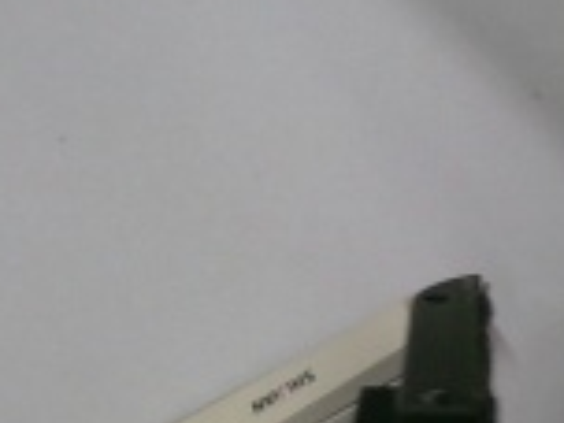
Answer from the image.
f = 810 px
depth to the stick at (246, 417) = 5.5 inches.
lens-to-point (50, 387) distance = 6.3 inches.
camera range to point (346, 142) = 6.7 inches.
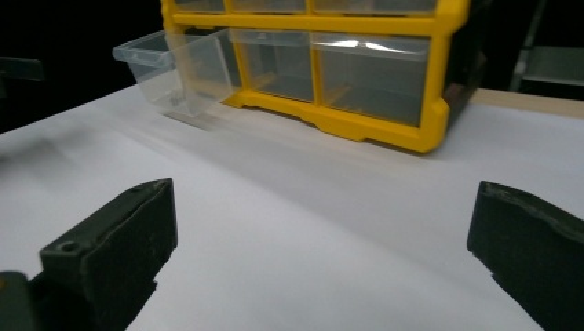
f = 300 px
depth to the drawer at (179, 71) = 13.0 inches.
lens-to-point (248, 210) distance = 10.0 inches.
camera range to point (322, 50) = 11.4 inches.
